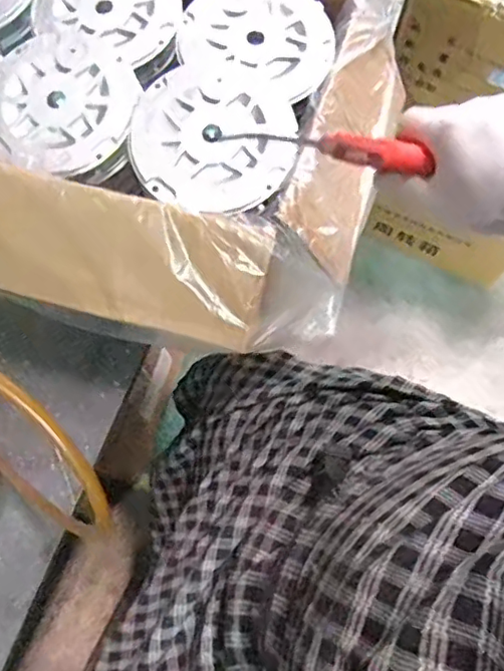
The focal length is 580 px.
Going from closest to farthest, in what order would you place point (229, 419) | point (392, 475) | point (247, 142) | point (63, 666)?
point (392, 475)
point (247, 142)
point (229, 419)
point (63, 666)

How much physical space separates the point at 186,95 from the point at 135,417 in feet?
2.15

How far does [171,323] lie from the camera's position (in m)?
0.51

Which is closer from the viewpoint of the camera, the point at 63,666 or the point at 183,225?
the point at 183,225

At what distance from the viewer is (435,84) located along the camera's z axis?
37.35 inches

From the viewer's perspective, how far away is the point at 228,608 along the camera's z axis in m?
0.49

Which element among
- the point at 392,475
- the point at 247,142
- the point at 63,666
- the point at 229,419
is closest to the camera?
the point at 392,475

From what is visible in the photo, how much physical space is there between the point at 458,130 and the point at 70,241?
305mm

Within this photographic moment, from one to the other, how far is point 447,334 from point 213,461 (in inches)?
34.63

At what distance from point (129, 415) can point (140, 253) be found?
0.60 m

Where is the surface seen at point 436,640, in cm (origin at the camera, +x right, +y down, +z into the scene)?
(7.7, 12.9, 25.0)

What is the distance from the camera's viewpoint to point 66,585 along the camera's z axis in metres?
0.90

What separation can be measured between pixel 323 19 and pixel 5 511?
0.56 m

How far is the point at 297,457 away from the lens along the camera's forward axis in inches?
20.64

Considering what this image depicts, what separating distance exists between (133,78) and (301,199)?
0.19 m

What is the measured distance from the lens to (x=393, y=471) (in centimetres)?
42.5

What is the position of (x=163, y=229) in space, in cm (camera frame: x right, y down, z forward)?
(-7.0, -8.4, 45.8)

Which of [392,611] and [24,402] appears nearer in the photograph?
[392,611]

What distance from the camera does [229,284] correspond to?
47.9 cm

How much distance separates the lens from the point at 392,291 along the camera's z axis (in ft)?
4.48

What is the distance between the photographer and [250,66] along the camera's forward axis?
504mm

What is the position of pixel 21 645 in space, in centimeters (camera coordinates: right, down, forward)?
(-33.4, 45.0, 83.6)

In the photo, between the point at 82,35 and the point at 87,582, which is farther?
the point at 87,582
